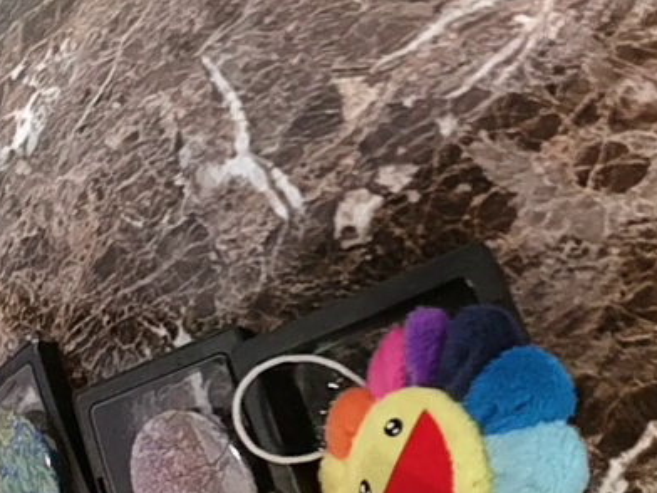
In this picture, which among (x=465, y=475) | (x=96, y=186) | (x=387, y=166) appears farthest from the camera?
(x=96, y=186)

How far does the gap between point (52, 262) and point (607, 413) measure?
19.1 cm

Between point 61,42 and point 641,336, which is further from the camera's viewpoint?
point 61,42

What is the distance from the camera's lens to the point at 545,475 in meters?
0.082

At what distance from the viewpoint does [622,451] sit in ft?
0.397

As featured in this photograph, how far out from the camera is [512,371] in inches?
3.71

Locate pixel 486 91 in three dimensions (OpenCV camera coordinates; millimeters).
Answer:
(43, -43, 151)

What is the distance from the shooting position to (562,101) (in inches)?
5.59

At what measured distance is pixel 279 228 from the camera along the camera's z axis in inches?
6.58

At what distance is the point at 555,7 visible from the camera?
147 mm

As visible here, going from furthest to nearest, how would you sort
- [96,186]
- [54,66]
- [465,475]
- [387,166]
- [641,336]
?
1. [54,66]
2. [96,186]
3. [387,166]
4. [641,336]
5. [465,475]

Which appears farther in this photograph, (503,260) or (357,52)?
(357,52)

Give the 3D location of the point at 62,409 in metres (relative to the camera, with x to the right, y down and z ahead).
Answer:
(-0.092, 0.056, 0.179)

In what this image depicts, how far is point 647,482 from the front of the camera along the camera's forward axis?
117mm

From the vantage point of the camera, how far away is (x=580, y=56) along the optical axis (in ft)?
0.466

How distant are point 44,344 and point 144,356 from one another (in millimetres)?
45

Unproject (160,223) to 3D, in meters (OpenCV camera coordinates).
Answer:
(-0.055, -0.007, 0.184)

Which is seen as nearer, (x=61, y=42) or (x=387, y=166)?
(x=387, y=166)

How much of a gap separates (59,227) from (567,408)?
18.6cm

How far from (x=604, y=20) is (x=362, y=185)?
0.084 metres

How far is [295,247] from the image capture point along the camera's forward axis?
0.164 meters

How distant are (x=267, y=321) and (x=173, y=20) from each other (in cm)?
11.9

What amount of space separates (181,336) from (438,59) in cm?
11.3
